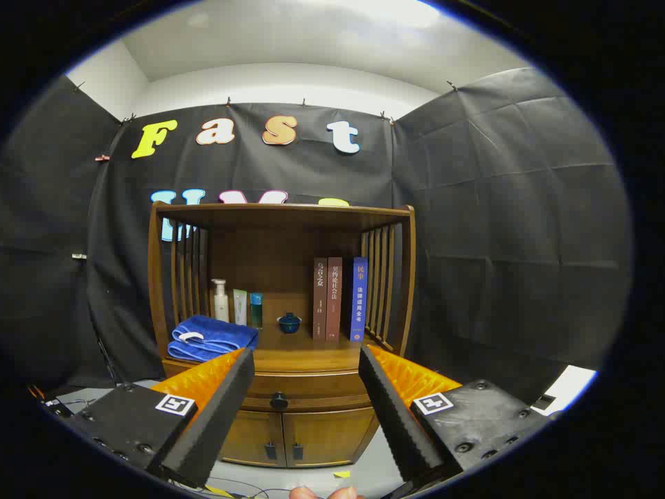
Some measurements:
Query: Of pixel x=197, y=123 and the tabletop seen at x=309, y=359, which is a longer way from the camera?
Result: Pixel x=197, y=123.
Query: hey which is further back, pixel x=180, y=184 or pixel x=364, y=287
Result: Pixel x=180, y=184.
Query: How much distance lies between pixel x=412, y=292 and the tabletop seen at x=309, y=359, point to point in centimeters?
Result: 28.4 centimetres.
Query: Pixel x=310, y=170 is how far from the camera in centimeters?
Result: 123.4 centimetres.
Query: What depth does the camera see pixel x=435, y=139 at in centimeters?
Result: 104.9 centimetres.
